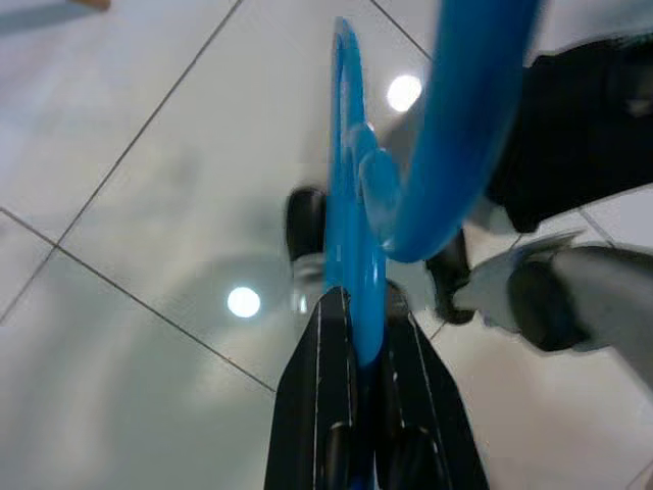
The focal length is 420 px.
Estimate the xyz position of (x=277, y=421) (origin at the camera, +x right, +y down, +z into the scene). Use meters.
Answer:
(-0.008, 0.030, 0.070)

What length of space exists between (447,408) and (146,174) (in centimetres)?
59.6

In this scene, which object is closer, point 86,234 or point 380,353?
point 380,353

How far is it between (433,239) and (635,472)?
1238 mm

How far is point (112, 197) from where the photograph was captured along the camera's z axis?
22.95 inches

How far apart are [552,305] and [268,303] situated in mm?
416

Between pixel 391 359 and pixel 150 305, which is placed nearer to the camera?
pixel 391 359

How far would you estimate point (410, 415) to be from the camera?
0.065m

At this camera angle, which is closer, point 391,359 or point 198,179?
point 391,359

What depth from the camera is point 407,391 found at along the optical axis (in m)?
0.068

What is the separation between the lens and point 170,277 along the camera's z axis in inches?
24.20

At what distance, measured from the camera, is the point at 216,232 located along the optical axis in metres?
0.614

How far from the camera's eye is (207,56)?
578 mm

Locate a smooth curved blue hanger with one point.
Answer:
(429, 153)

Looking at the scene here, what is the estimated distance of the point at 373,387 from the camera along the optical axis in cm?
7.6

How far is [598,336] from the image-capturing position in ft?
1.002

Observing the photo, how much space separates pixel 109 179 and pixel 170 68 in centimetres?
17.5

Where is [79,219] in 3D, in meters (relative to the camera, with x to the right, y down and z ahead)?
(-0.344, -0.036, 0.584)
